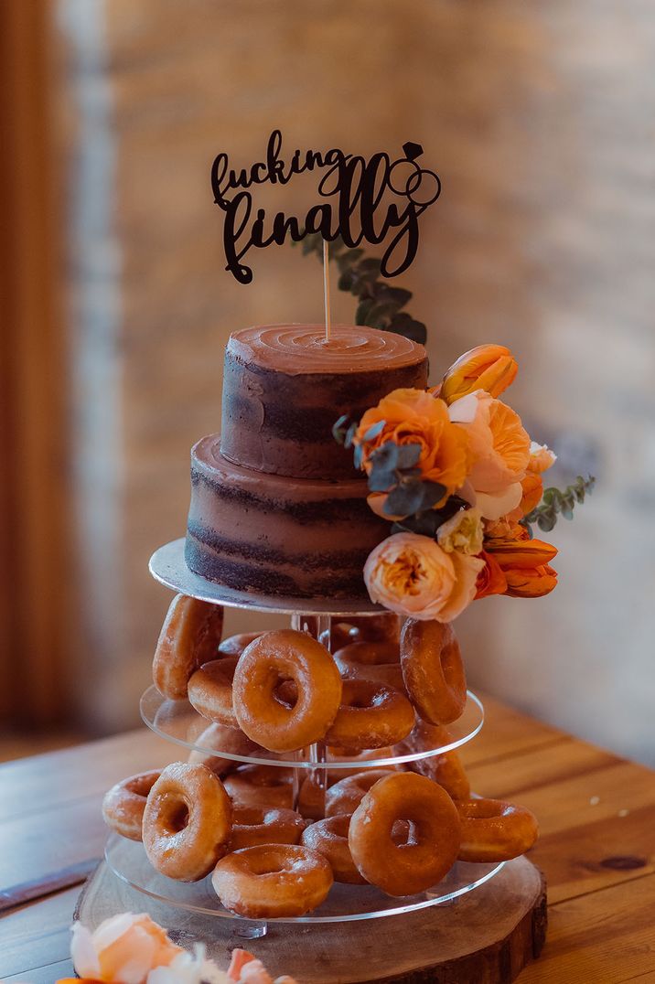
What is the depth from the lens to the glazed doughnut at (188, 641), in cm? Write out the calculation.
Edge pixels: (202, 600), (172, 700)
Actual size parallel to the image plane ≈ 10.4 cm
Size in pixels = sqrt((202 - 172)^2 + (700 - 600)^2) = 104 px
Focal length ≈ 1210 px
Depth = focal length * actual size / size in pixels = 1210 * 10.4 / 104 = 121.0 cm
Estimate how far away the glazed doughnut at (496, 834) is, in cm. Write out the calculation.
Edge pixels: (461, 830), (537, 830)
Actual size parallel to the image plane ≈ 7.6 cm
Size in pixels = 537 - 461 = 76 px
Depth = focal length * actual size / size in pixels = 1210 * 7.6 / 76 = 121.0 cm
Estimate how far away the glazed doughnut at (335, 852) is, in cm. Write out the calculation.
Edge pixels: (333, 816), (350, 884)
Actual size parallel to the image plane ≈ 6.7 cm
Size in pixels = sqrt((350 - 333)^2 + (884 - 816)^2) = 70 px
Depth = focal length * actual size / size in pixels = 1210 * 6.7 / 70 = 115.8 cm
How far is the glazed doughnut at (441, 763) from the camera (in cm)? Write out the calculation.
Edge pixels: (400, 745), (471, 793)
Actual size parallel to the image plane ≈ 8.9 cm
Size in pixels = sqrt((471 - 400)^2 + (793 - 745)^2) = 86 px
Depth = focal length * actual size / size in pixels = 1210 * 8.9 / 86 = 125.2 cm
